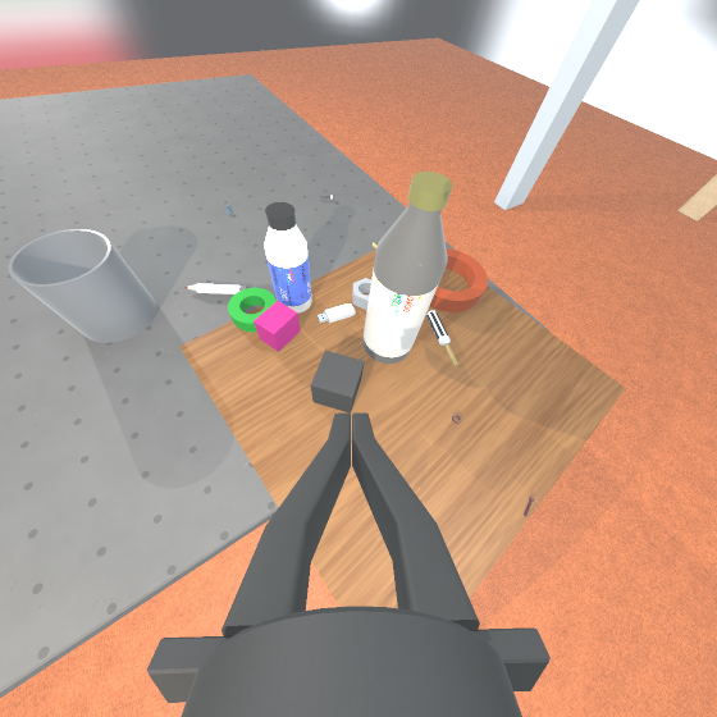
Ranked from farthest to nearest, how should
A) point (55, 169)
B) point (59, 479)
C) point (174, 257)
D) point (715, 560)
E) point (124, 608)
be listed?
point (715, 560)
point (55, 169)
point (174, 257)
point (59, 479)
point (124, 608)

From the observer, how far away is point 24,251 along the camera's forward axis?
11.73 inches

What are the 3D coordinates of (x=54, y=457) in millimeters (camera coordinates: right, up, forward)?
(-300, -98, 283)

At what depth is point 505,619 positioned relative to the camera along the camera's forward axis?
85.0cm

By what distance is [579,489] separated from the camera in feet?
3.478

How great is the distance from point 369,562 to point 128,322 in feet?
1.232

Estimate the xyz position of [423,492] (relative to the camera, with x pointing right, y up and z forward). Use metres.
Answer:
(0.065, -0.135, 0.291)

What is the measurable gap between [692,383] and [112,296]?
2.121 metres

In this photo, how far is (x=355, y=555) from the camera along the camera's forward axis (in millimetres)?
259

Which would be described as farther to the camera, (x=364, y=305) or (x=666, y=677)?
(x=666, y=677)

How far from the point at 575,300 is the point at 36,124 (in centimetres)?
213.3

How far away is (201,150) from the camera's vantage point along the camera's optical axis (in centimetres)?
61.0

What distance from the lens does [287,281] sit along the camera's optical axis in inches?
13.63

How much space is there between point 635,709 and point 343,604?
1185 mm

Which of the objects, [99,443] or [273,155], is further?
[273,155]

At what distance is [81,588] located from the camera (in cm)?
23.4

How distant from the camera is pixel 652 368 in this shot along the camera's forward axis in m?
1.382

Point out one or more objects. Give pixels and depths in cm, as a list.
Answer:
- plug (337, 313): 39.2 cm
- nut (361, 298): 39.7 cm
- screwdriver (441, 333): 38.1 cm
- bottle (407, 270): 24.2 cm
- cube (337, 380): 29.8 cm
- block (278, 325): 33.9 cm
